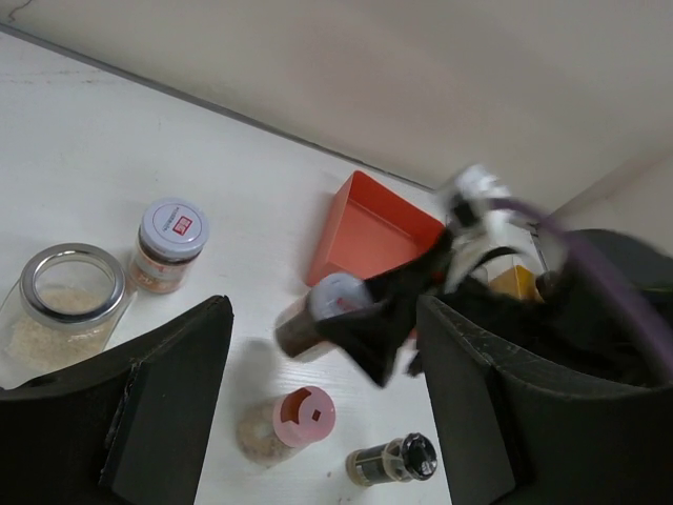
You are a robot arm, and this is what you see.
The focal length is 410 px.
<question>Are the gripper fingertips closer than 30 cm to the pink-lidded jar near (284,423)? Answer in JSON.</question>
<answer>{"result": true}</answer>
